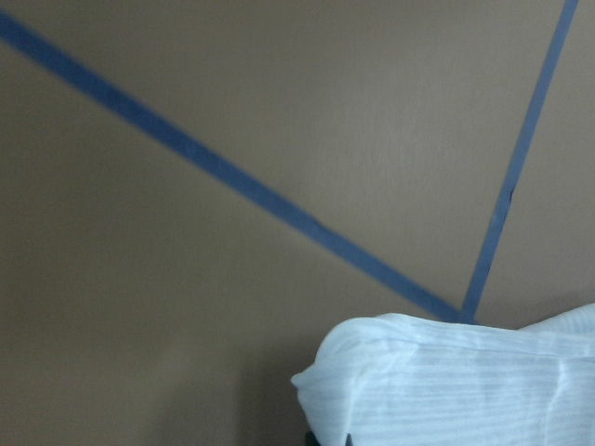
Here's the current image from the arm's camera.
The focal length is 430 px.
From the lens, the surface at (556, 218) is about 259 mm away.
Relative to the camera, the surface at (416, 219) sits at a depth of 222 mm.
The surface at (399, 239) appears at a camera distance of 218 mm.
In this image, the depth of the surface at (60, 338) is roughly 162 mm.
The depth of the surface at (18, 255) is 160 mm.
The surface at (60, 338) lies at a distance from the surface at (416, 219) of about 168 mm.
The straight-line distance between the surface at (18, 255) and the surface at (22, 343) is 32 mm.
